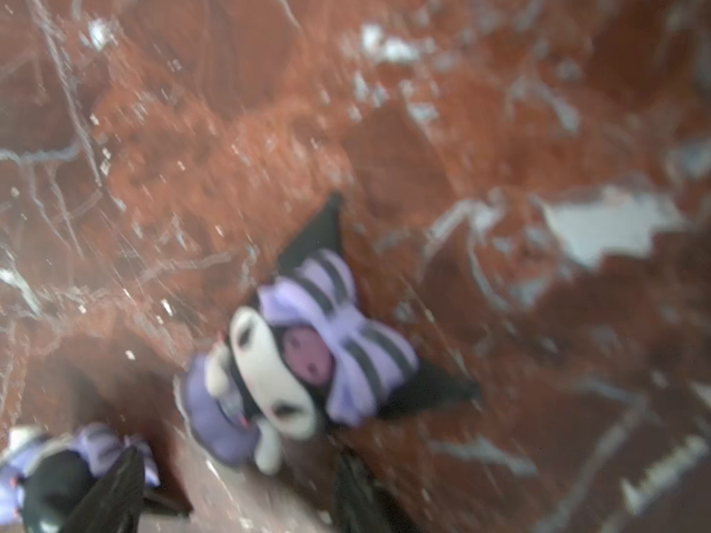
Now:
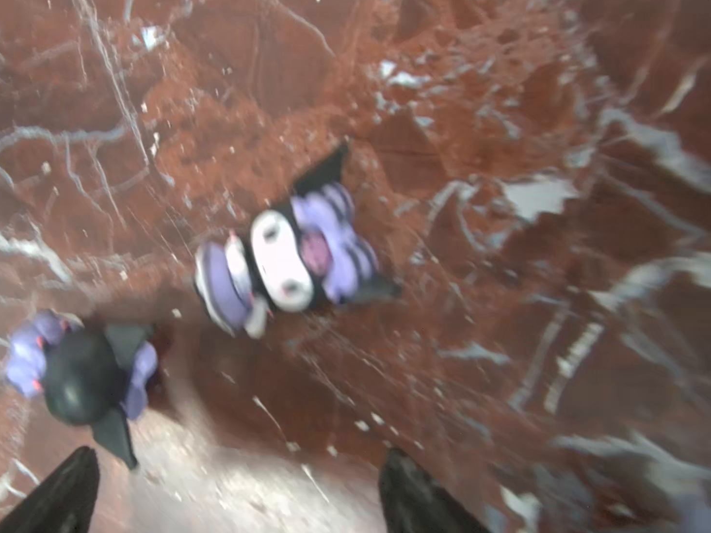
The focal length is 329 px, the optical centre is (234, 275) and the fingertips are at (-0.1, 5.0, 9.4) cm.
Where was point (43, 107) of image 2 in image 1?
[9, 127]
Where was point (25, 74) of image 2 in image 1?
out of view
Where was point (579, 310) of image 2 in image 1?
[667, 412]
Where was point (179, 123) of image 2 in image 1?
[127, 136]
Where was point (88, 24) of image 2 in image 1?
[41, 27]
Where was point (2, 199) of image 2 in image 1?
out of view
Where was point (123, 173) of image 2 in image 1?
[78, 197]
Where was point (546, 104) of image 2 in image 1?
[637, 68]
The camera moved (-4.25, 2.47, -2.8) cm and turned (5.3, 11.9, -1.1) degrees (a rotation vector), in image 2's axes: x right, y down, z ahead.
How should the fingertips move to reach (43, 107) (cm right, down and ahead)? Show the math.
Match in image 1: (9, 127)
Lens distortion: small
Corrected for the turn = (9, 127) rotated by (-5.3, -11.9, 1.1) degrees = (-93, 133)
Shift in x = -93 - 43 = -136 px
Pixels from centre = -93 - 234 = -327 px
Depth = (focal length · move right - pixels from centre · move ahead) / shift = (329 · (-4.25) - (-327) · (-2.8)) / (-136) = (-1398.25 - 915.6) / (-136) = -2313.85 / (-136) = 17.0 cm
Right of the camera ≈ -9.9 cm
Down from the camera ≈ -8.2 cm
From the fingertips = (right, down, depth) - fingertips = (-9.9, -8.2, 17.0) - (-0.1, 5.0, 9.4) = (-9.8, -13.2, 7.6) cm
Between the fingers? no
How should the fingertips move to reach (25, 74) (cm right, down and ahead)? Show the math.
Match in image 1: out of view, so can't triangulate
Estimated depth ≈ 17.3 cm
Right of the camera ≈ -11.0 cm
Down from the camera ≈ -9.9 cm
From the fingertips = (right, down, depth) - fingertips = (-11.0, -9.9, 17.3) - (-0.1, 5.0, 9.4) = (-10.9, -14.9, 7.9) cm
Between the fingers? no
